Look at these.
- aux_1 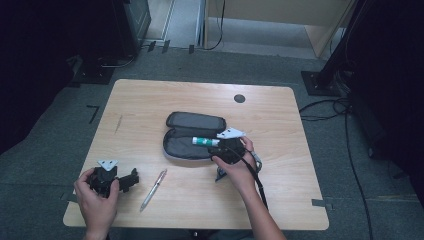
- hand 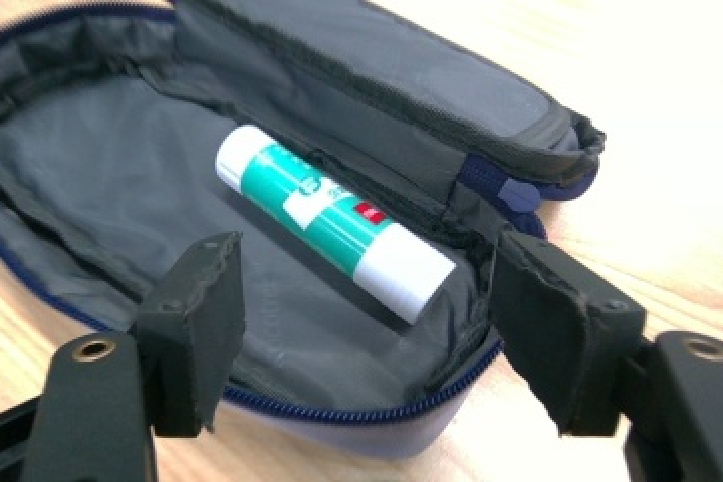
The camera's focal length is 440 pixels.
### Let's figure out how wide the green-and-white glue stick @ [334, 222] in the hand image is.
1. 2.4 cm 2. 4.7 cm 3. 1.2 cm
1

